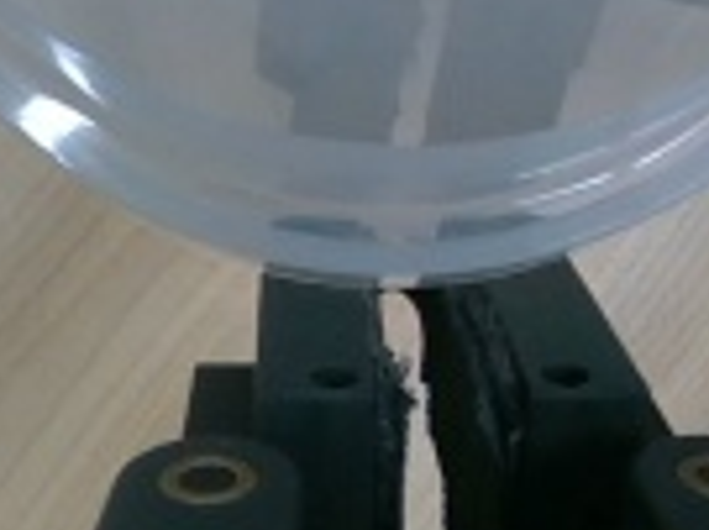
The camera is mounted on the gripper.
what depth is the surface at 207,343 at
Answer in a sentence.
The surface at 207,343 sits 21.0 centimetres from the camera.
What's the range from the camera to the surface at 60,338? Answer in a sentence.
The surface at 60,338 has a depth from the camera of 20.7 centimetres.
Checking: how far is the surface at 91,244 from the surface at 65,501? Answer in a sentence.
The estimated distance from the surface at 65,501 to the surface at 91,244 is 4.8 centimetres.
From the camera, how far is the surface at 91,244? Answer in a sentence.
The surface at 91,244 is at a depth of 20.7 centimetres.
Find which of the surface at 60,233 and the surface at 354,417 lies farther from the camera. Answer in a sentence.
Of the surface at 60,233 and the surface at 354,417, the more remote from the camera is the surface at 60,233.
